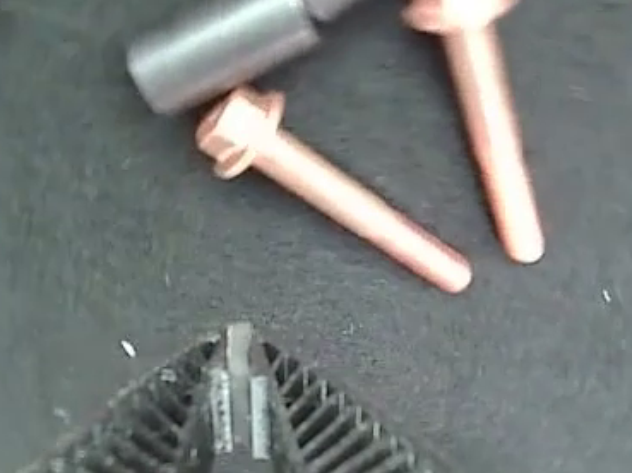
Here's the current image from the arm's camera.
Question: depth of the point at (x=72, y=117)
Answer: 17 centimetres

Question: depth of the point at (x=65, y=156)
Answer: 18 centimetres

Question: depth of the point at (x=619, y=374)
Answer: 20 centimetres

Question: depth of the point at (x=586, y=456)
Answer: 21 centimetres

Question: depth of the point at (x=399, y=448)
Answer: 10 centimetres

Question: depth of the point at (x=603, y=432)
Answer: 21 centimetres

